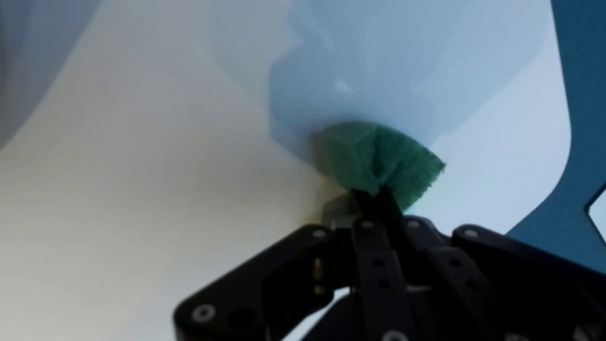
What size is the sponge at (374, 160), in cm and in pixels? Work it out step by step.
Actual size ≈ 5.6 cm
Edges: (320, 138), (431, 183)
Size in pixels = √((431 − 320)² + (183 − 138)²) = 120 px
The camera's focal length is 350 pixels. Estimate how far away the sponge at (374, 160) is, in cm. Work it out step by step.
Depth = focal length × actual size ÷ size in pixels = 350 × 5.6 ÷ 120 = 16.3 cm
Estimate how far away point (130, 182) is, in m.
0.138
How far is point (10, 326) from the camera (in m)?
0.138
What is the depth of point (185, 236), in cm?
15.3
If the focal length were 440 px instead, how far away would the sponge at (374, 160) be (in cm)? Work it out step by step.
Depth = focal length × actual size ÷ size in pixels = 440 × 5.6 ÷ 120 = 20.5 cm
